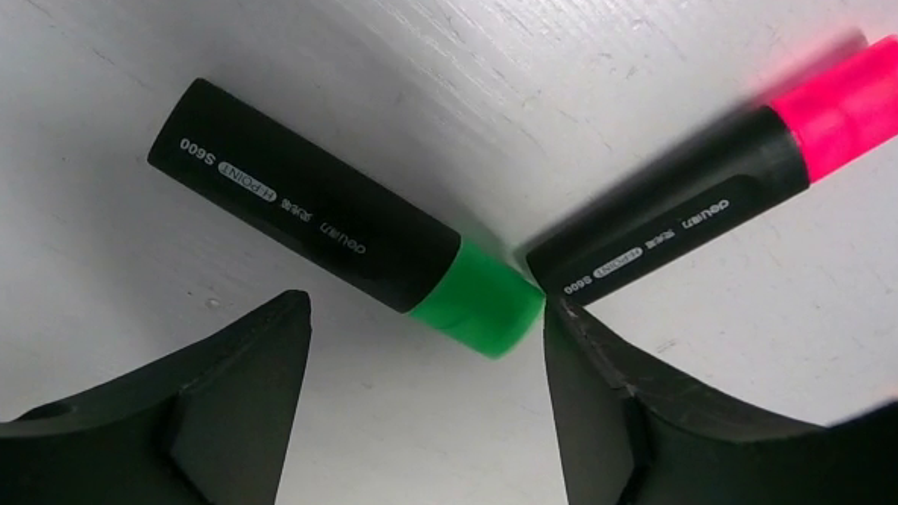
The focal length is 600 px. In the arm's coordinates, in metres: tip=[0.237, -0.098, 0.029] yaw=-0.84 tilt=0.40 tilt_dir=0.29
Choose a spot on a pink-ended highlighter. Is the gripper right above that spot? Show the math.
Pink-ended highlighter: at (781, 147)
Spot straight below the gripper: (421, 295)
Offset right in the image ≈ 0.090 m
Offset up in the image ≈ 0.035 m
Image right, in the arm's axes = (cos(yaw), sin(yaw)) = (cos(-0.84), sin(-0.84)) = (0.667, -0.745)
Image up, in the arm's axes = (-sin(yaw), cos(yaw)) = (0.745, 0.667)
Move = offset right × image right + offset up × image up = 0.090 × (0.667, -0.745) + 0.035 × (0.745, 0.667) = (0.086, -0.044) m
New position = tip + move = (0.237, -0.098) + (0.086, -0.044) = (0.323, -0.142) m
Distance to move = √(0.086² + (-0.044)²) = 0.097 m
Lined up (within 0.02 m)? 0.097 ≥ 0.02, so no
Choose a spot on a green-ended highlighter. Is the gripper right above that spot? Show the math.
Green-ended highlighter: at (232, 155)
Spot straight below the gripper: (421, 295)
Offset right in the image ≈ -0.041 m
Offset up in the image ≈ 0.038 m
Image right, in the arm's axes = (cos(yaw), sin(yaw)) = (cos(-0.84), sin(-0.84)) = (0.667, -0.745)
Image up, in the arm's axes = (-sin(yaw), cos(yaw)) = (0.745, 0.667)
Move = offset right × image right + offset up × image up = -0.041 × (0.667, -0.745) + 0.038 × (0.745, 0.667) = (0.001, 0.056) m
New position = tip + move = (0.237, -0.098) + (0.001, 0.056) = (0.238, -0.042) m
Distance to move = √(0.001² + 0.056²) = 0.056 m
Lined up (within 0.02 m)? 0.056 ≥ 0.02, so no
